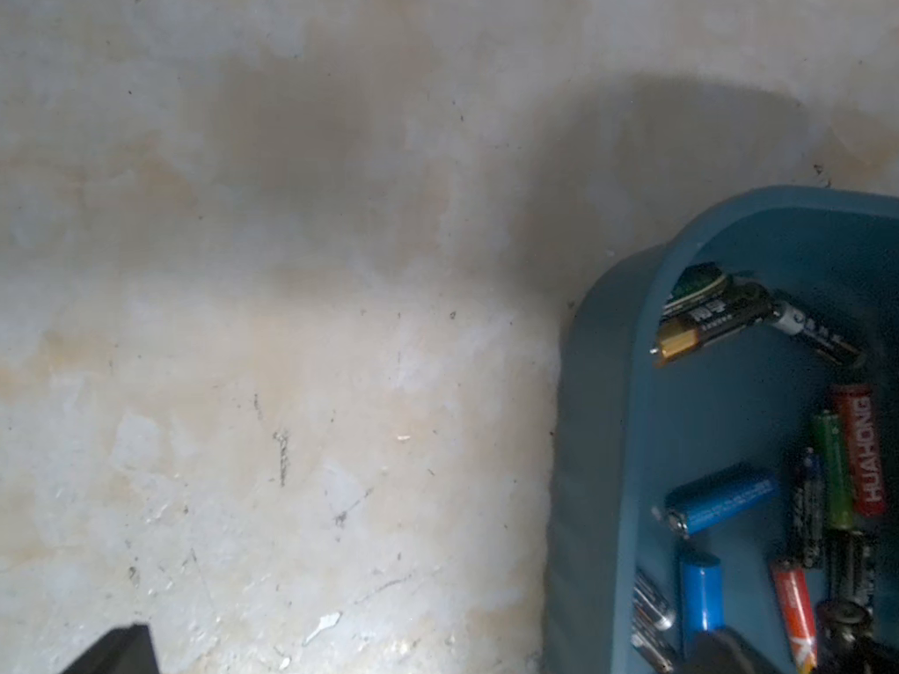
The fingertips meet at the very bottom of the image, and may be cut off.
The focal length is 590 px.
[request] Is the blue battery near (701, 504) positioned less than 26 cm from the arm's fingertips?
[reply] yes
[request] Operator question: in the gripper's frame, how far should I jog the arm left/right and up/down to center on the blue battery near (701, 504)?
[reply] right 9.6 cm and down 6.7 cm
